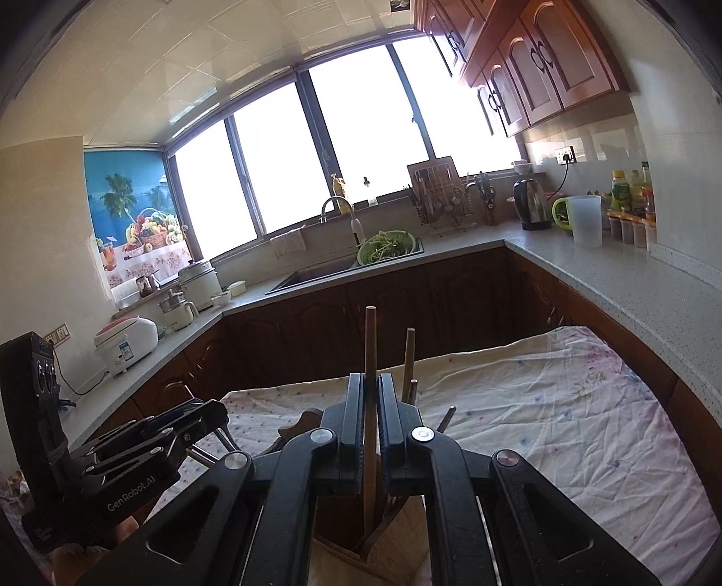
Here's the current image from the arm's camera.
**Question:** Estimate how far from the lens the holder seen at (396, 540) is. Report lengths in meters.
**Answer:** The depth is 0.138 m.

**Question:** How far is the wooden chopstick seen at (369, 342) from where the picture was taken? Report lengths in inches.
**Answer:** 5.5 in or so.

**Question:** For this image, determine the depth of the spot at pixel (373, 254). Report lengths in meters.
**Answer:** Its depth is about 1.391 m.

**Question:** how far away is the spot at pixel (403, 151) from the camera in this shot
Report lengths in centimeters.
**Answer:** It's roughly 158.5 cm from the lens.

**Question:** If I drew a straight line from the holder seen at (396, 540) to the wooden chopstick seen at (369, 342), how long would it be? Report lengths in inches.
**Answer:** Roughly 5.5 in in a straight line.

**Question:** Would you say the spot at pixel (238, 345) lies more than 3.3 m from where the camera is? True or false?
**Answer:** false

